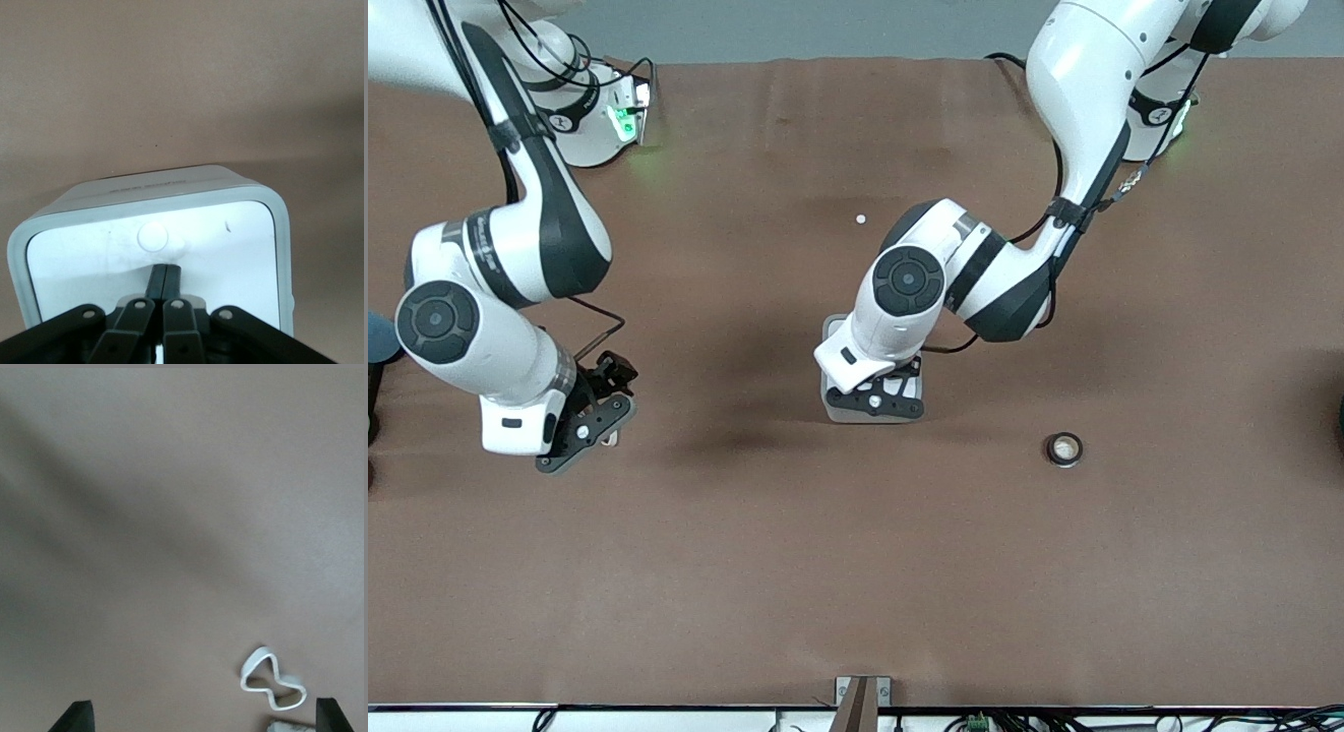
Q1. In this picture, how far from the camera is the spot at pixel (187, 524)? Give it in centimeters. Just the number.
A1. 32.2

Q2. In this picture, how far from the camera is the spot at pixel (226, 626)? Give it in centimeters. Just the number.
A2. 32.6

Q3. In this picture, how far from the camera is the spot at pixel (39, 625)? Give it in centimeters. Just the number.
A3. 35.4

